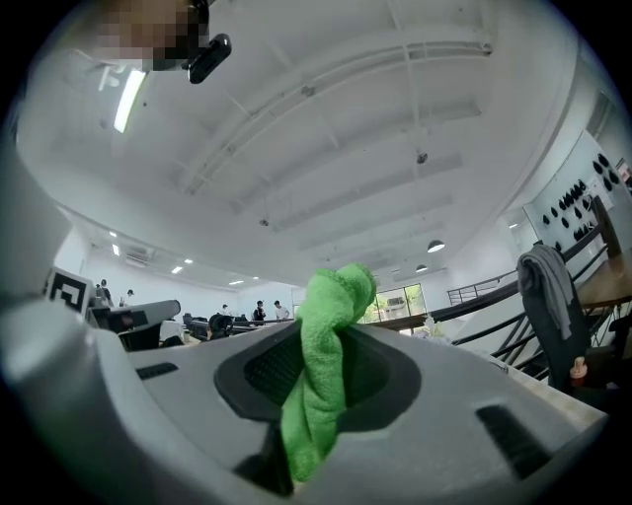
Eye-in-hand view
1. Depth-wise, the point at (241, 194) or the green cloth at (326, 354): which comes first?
the green cloth at (326, 354)
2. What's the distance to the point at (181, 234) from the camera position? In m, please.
2.5 meters
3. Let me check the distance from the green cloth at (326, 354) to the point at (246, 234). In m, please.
4.2 meters
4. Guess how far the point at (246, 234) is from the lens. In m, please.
3.8 meters
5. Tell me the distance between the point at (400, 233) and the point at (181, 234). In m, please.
6.1 meters
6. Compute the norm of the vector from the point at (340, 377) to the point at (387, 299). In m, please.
6.4 meters
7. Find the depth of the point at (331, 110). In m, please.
1.7 meters
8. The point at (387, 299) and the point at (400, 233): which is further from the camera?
the point at (387, 299)
